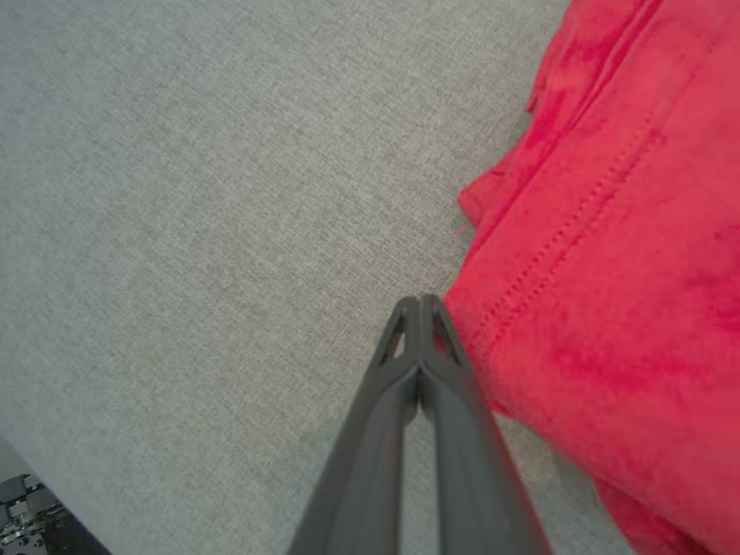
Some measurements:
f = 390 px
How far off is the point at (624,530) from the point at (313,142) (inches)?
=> 6.7 inches.
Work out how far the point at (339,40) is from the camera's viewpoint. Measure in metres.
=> 0.163 metres.
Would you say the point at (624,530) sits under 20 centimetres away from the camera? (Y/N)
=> Y.
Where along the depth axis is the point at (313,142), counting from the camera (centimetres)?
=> 15.8 centimetres.
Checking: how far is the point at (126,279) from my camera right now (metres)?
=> 0.170 metres.
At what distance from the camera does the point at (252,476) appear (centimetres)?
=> 15.2 centimetres.
